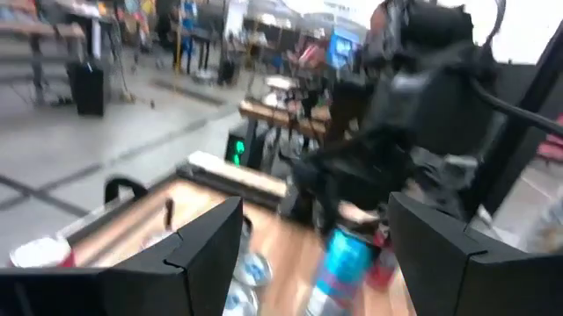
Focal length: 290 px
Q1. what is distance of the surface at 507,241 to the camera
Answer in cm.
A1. Approximately 273.2 centimetres

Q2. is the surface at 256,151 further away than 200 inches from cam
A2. No

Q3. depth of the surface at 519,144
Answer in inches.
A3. Approximately 22.8 inches

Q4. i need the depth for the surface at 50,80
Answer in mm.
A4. Approximately 3614 millimetres

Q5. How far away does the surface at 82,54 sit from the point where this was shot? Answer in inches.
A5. Approximately 148.0 inches

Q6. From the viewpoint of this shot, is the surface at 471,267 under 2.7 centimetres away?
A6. No

